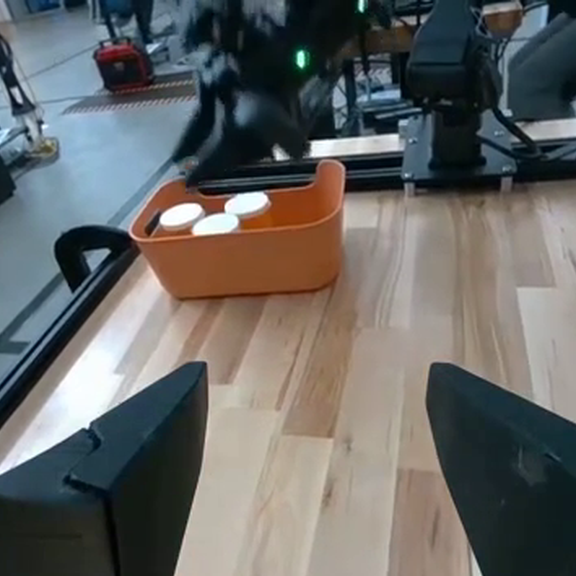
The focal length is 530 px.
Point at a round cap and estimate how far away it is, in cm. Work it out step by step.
Position in the image: (249, 204)
Endpoints: (225, 205), (269, 205)
Size in pixels = 269 − 225 = 44 px
True size ≈ 4.5 cm
Distance from the camera = focal length × true size ÷ size in pixels = 530 × 4.5 ÷ 44 = 54.2 cm
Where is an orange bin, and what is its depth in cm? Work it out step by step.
Position in the image: (279, 259)
Endpoints: (141, 248), (342, 221)
Size in pixels = √((342 − 141)² + (248 − 221)²) = 203 px
True size ≈ 18.5 cm
Distance from the camera = focal length × true size ÷ size in pixels = 530 × 18.5 ÷ 203 = 48.3 cm
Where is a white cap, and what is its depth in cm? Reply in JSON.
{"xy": [181, 217], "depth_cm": 52.3}
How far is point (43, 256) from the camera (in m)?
2.539
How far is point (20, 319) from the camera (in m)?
2.130
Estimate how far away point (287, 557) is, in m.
0.299
